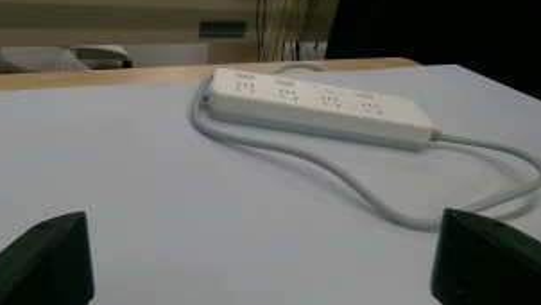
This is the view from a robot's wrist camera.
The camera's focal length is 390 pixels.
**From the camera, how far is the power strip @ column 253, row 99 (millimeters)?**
361 millimeters or so.

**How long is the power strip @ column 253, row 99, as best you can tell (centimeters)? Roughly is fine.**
It's about 22 centimeters long.

